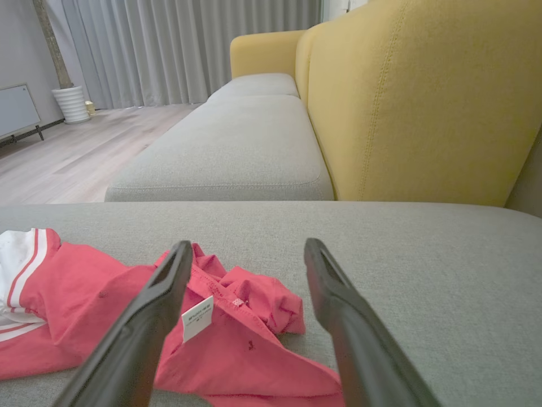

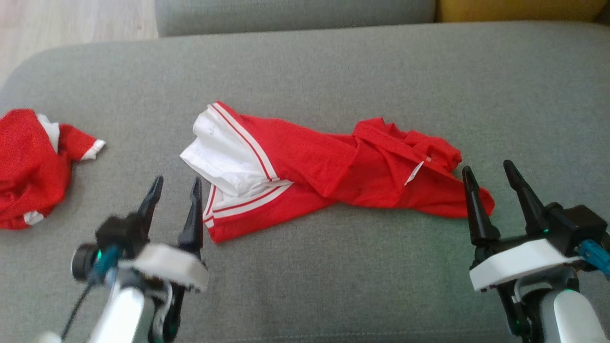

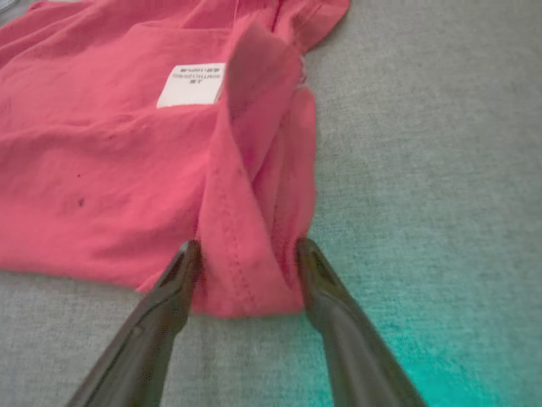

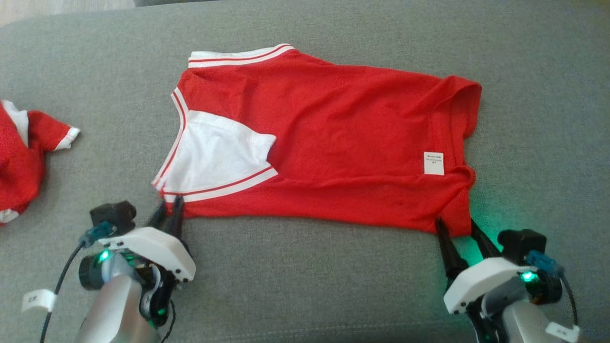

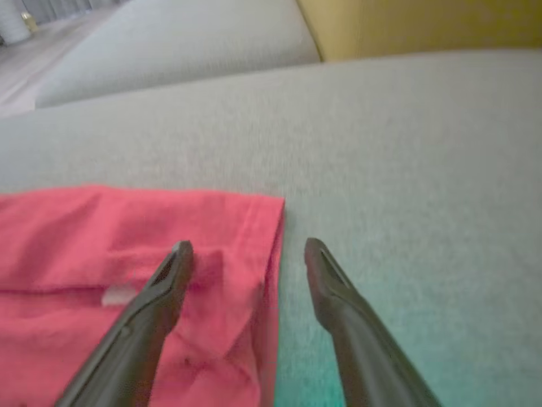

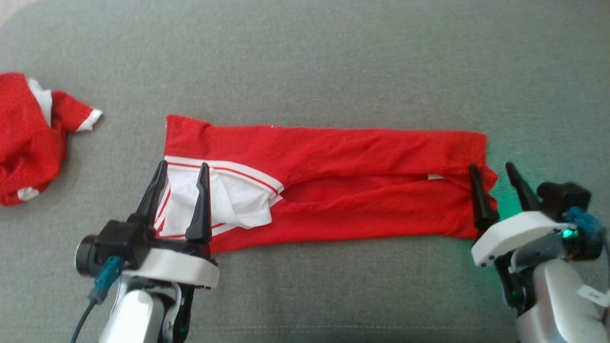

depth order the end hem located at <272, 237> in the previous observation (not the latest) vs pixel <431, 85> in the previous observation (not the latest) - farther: pixel <431, 85> in the previous observation (not the latest)
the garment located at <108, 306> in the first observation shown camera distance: 0.201 m
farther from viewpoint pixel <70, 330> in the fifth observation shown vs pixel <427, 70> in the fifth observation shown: pixel <427, 70> in the fifth observation shown
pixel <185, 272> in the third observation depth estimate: 0.087 m
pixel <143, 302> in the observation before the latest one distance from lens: 0.074 m
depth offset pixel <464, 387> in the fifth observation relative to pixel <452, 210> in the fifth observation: -0.054 m
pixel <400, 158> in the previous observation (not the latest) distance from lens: 0.187 m
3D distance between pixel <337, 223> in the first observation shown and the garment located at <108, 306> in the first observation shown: 0.297 m
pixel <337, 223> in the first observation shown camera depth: 0.394 m
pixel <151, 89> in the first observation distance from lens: 3.640 m
